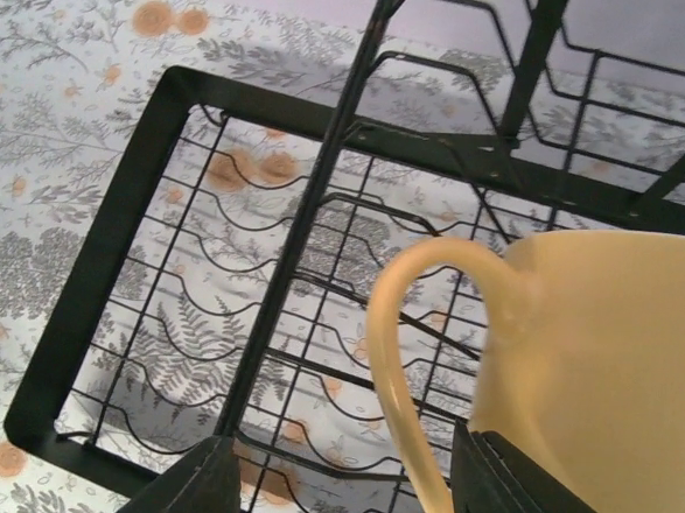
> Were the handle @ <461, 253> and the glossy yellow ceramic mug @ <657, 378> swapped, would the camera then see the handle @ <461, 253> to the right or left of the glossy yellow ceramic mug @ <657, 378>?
Right
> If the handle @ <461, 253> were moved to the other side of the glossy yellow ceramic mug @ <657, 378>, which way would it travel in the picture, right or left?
Right
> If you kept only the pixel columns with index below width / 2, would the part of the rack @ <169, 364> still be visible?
Yes
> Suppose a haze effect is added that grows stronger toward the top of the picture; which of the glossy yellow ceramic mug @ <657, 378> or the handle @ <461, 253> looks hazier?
The handle
